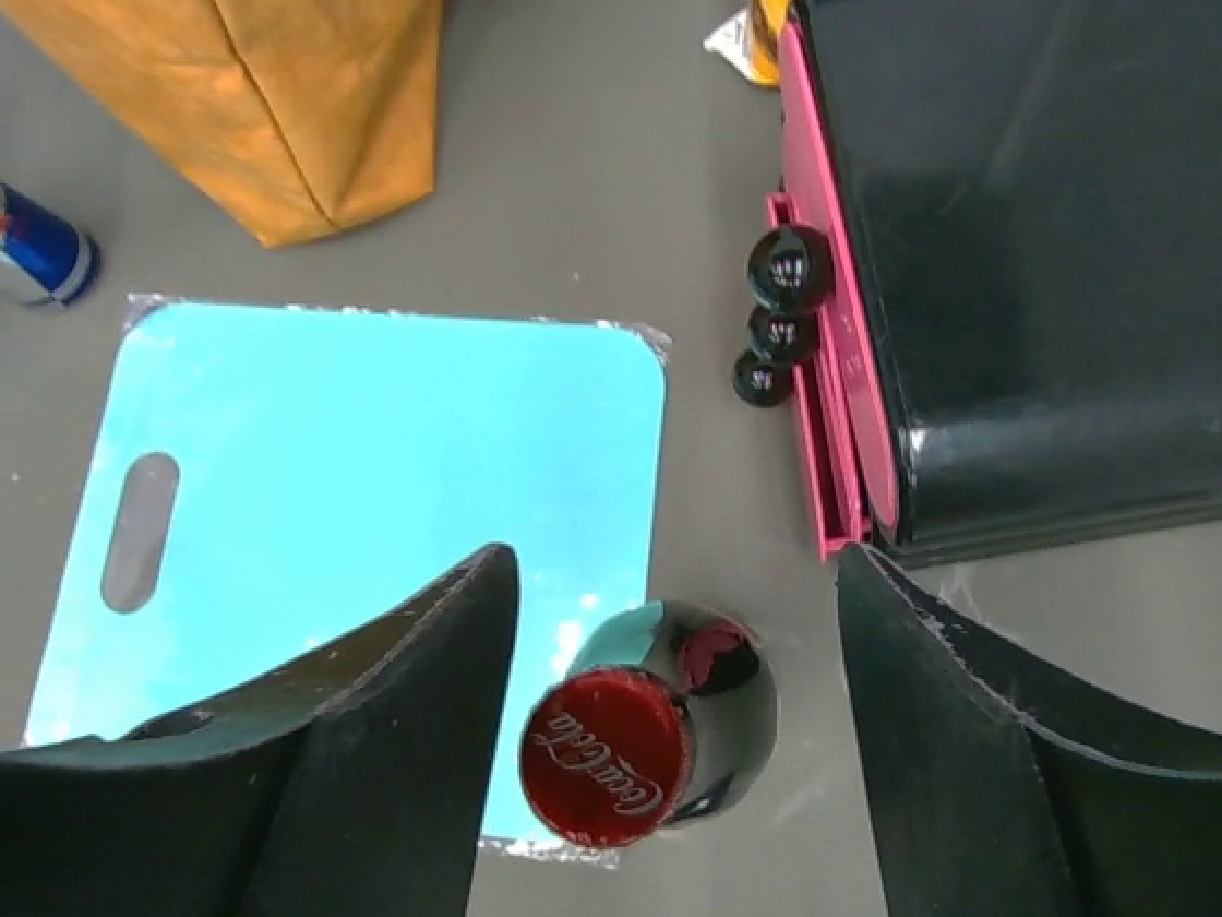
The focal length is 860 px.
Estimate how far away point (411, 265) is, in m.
0.467
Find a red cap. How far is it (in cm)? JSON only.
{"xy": [603, 752], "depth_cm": 13.4}
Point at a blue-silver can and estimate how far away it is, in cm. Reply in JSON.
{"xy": [51, 260], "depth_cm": 44.7}
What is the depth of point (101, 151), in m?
0.496
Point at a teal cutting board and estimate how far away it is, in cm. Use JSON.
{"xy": [352, 448], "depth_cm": 44.5}
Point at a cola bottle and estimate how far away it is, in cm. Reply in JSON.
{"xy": [651, 736], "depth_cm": 13.4}
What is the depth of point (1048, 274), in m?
0.246
